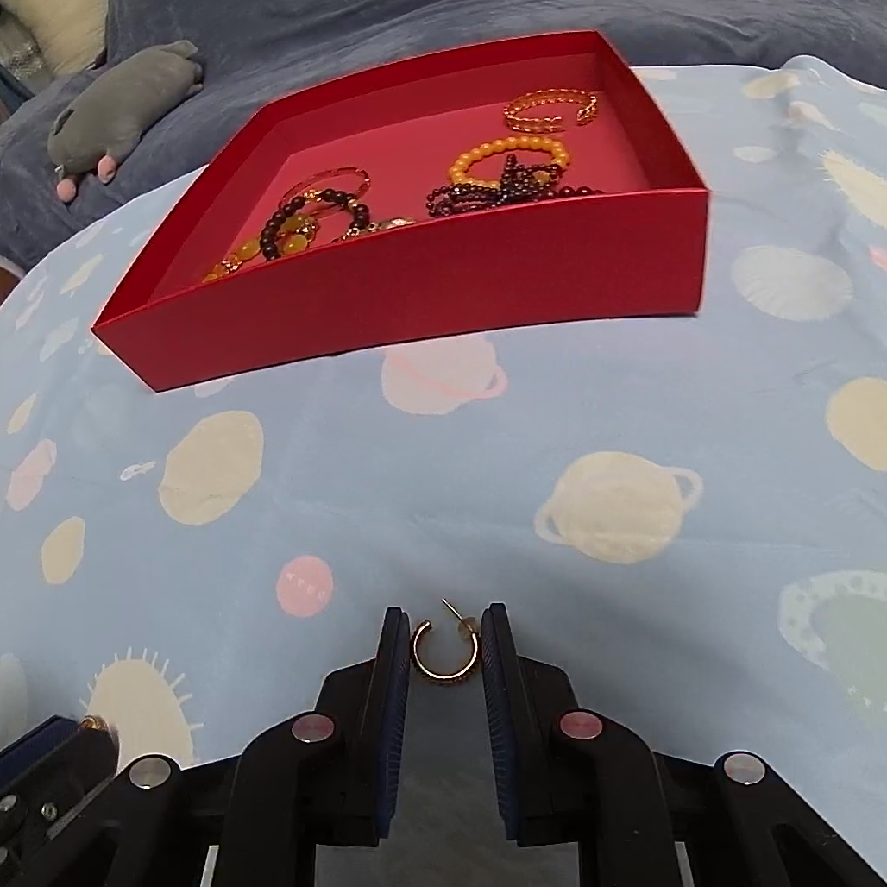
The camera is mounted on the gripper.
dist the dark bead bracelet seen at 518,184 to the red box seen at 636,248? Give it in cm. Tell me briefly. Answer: About 10cm apart.
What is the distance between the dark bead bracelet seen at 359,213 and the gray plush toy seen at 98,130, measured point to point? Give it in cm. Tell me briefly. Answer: I get 103cm.
